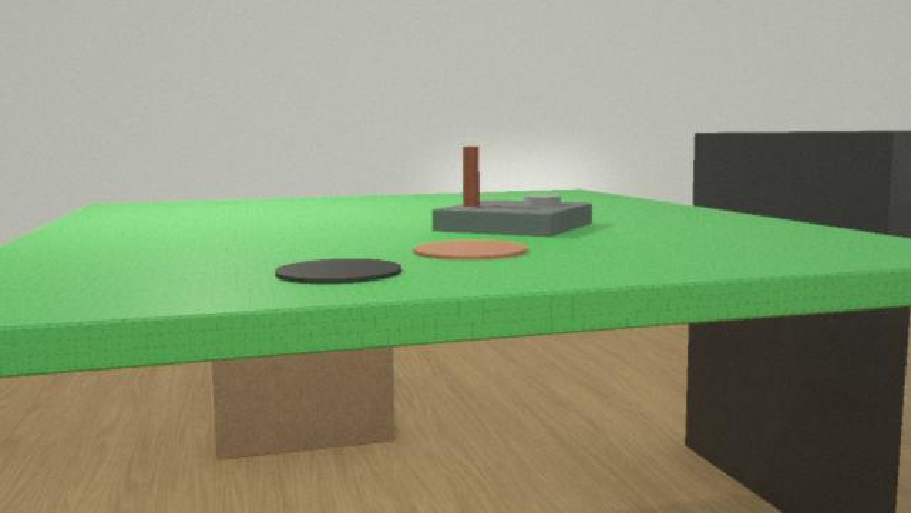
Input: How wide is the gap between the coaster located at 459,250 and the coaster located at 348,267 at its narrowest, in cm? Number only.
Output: 4.9
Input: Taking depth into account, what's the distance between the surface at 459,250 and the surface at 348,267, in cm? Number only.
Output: 12.4
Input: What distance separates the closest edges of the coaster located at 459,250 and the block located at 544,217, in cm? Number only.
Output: 7.4
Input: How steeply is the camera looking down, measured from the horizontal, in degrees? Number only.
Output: 8
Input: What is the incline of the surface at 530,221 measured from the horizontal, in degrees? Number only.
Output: 90
